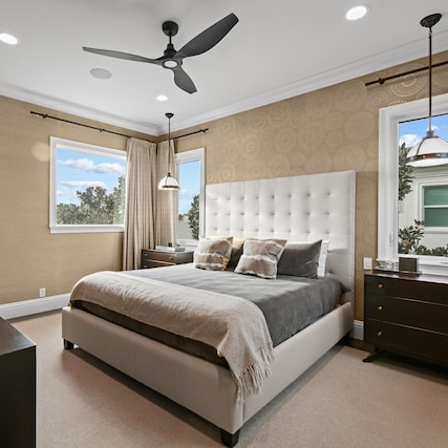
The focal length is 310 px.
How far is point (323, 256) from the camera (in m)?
3.254
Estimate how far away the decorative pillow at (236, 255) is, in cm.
362.4
